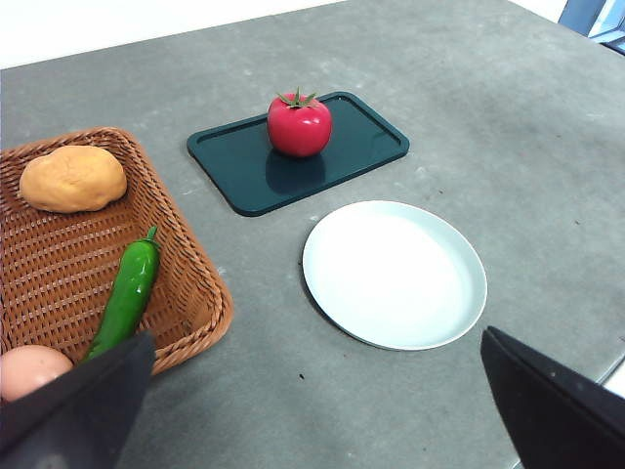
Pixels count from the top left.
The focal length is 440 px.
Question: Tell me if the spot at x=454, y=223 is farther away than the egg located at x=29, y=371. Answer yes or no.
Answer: Yes

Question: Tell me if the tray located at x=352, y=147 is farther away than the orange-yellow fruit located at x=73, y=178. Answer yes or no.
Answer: Yes

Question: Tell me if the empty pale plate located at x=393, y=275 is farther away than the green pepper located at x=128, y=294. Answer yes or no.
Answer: Yes

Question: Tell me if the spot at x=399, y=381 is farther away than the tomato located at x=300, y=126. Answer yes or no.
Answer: No

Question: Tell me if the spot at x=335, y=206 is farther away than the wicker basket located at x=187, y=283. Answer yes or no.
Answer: Yes

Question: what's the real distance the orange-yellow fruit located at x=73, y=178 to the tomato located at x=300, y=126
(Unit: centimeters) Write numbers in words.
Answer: Twenty-four centimetres

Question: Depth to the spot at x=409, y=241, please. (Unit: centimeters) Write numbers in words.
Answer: Fifty centimetres

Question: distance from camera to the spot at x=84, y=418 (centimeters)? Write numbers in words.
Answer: Nine centimetres

